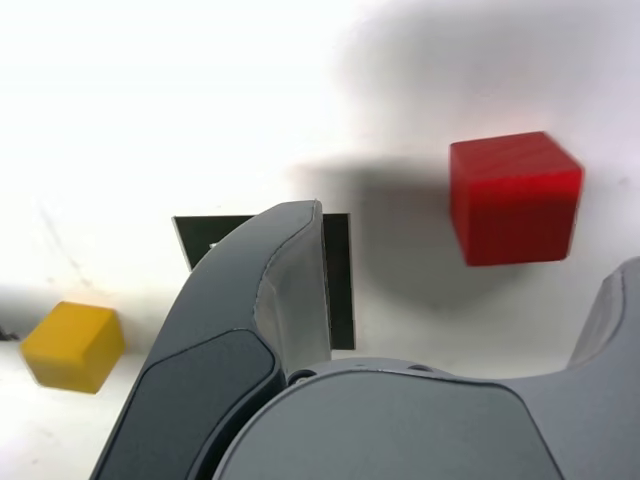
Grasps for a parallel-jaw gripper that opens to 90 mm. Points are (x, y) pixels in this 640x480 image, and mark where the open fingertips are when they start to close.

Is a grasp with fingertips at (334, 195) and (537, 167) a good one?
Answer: No

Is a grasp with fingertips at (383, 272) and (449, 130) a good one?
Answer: No

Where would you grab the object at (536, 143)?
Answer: [[450, 249], [577, 113]]

